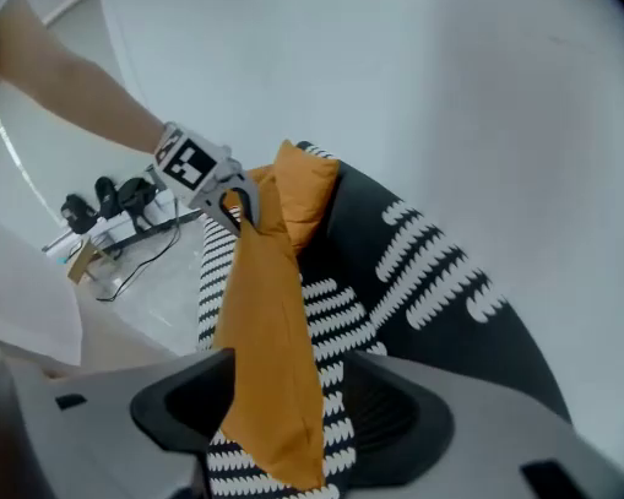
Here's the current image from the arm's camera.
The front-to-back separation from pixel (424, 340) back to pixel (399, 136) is 5.7 cm.
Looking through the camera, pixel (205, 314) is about 54.7 cm away.
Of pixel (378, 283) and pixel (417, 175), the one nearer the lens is pixel (417, 175).
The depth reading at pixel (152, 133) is 18.6 cm.
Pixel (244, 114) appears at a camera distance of 123.8 cm.
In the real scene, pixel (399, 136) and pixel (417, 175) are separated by 10.7 cm, point to point.
